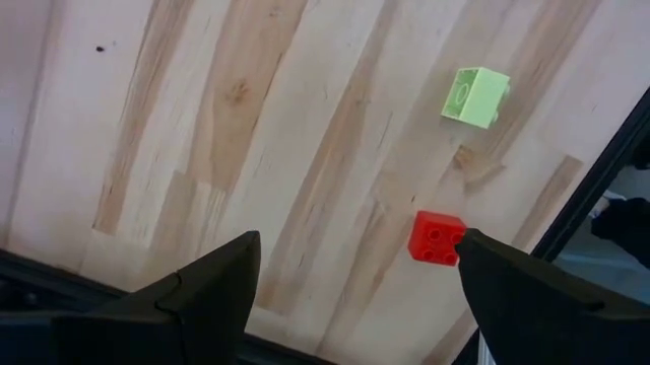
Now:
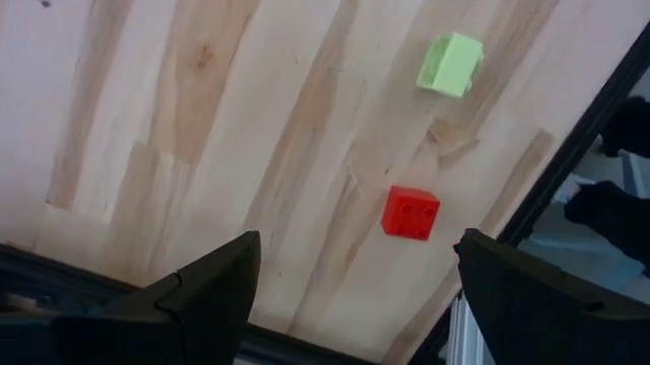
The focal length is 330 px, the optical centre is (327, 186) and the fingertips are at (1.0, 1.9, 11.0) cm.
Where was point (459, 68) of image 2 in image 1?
[485, 101]
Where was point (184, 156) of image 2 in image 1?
[220, 185]
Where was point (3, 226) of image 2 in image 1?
[52, 250]
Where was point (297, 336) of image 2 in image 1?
[324, 357]
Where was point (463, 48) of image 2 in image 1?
[489, 82]
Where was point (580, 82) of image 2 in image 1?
[606, 110]
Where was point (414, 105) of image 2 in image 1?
[440, 134]
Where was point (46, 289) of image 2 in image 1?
[83, 307]
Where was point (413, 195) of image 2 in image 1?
[440, 220]
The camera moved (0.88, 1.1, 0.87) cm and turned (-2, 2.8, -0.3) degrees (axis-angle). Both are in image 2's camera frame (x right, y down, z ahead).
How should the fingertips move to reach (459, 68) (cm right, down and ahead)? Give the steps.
Same point in image 1: (485, 101)
Lens distortion: small
Without the rotation = (485, 101) rotated by (2, -2.8, 0.3) degrees = (467, 91)
Shift in y = 91 − 68 = 23 px
Pixels from centre = 91 − 186 = -95 px
Depth = (focal length × move down − pixels from centre × move ahead) / shift = (330 × 1.1 − (-95) × 0.87) / 23 = (363 − (-82.65)) / 23 = 445.65 / 23 = 19.4 cm
Right of the camera = (x − centre x) × depth / focal length = (459 − 327) × 19.4 / 330 = 7.8 cm
Down from the camera = (y − centre y) × depth / focal length = (68 − 186) × 19.4 / 330 = -6.9 cm
Offset = (right, down, depth) − fingertips = (7.8, -6.9, 19.4) − (1.0, 1.9, 11.0) = (6.8, -8.8, 8.4) cm
Would closing now pinch that exact spot? no
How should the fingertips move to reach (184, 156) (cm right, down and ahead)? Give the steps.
Same point in image 1: (220, 185)
Lens distortion: small
Without the rotation = (220, 185) rotated by (2, -2.8, 0.3) degrees = (202, 173)
Shift in x = 202 − 184 = 18 px
Pixels from centre = 202 − 327 = -125 px
Depth = (focal length × move right − pixels from centre × move ahead) / shift = (330 × 0.88 − (-125) × 0.87) / 18 = (290.4 − (-108.75)) / 18 = 399.15 / 18 = 22.2 cm
Right of the camera = (x − centre x) × depth / focal length = (184 − 327) × 22.2 / 330 = -9.6 cm
Down from the camera = (y − centre y) × depth / focal length = (156 − 186) × 22.2 / 330 = -2.0 cm
Offset = (right, down, depth) − fingertips = (-9.6, -2.0, 22.2) − (1.0, 1.9, 11.0) = (-10.6, -3.9, 11.2) cm
Would closing now pinch that exact spot? no
